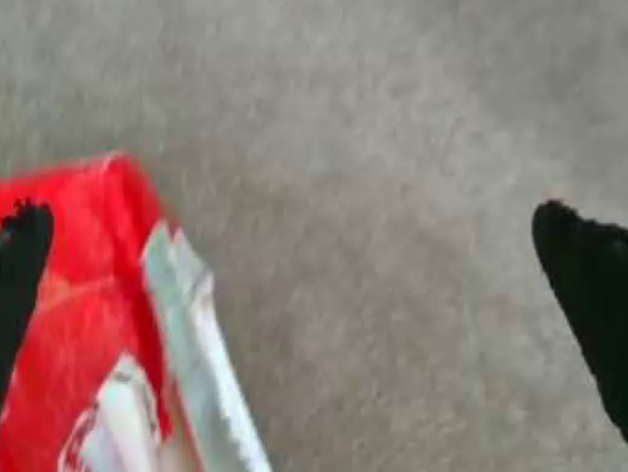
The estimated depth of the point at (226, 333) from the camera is 21.9 cm.
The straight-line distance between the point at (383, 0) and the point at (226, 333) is 13.6 cm.
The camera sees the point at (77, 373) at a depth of 16.7 cm.
